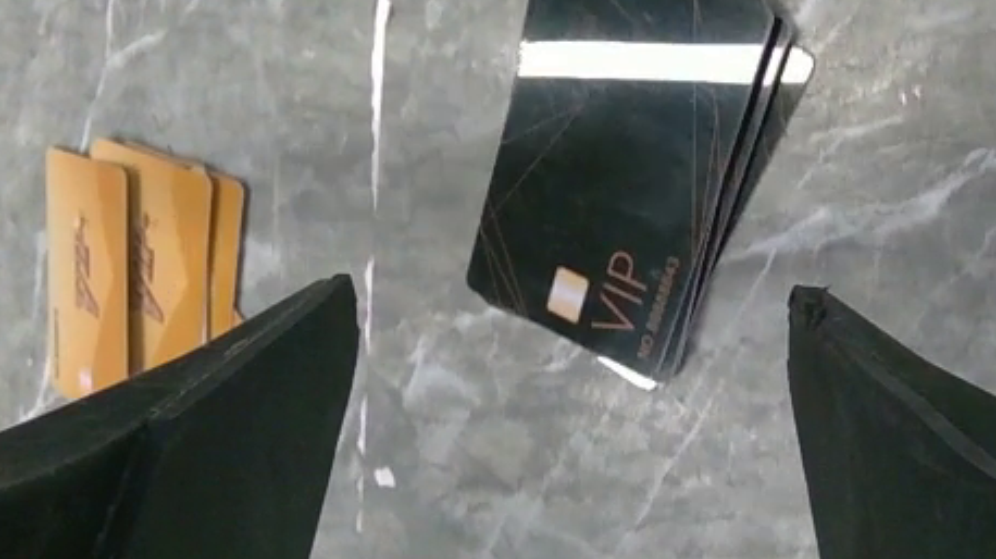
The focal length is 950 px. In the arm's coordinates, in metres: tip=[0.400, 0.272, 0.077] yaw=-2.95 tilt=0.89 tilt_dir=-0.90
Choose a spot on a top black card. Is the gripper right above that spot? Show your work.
Top black card: pixel (644, 38)
Where the gripper would land: (720, 243)
Error right in the image ≈ -0.015 m
Error up in the image ≈ 0.044 m
Image right, in the arm's axes = (cos(yaw), sin(yaw)) = (cos(-2.95), sin(-2.95)) = (-0.982, -0.190)
Image up, in the arm's axes = (-sin(yaw), cos(yaw)) = (0.190, -0.982)
Move = error right × image right + error up × image up = -0.015 × (-0.982, -0.190) + 0.044 × (0.190, -0.982) = (0.023, -0.040) m
New position = tip + move = (0.400, 0.272) + (0.023, -0.040) = (0.423, 0.232) m
Length of the move = √(0.023² + (-0.040)²) = 0.046 m
Lined up (within 0.02 m)? 0.046 ≥ 0.02, so no
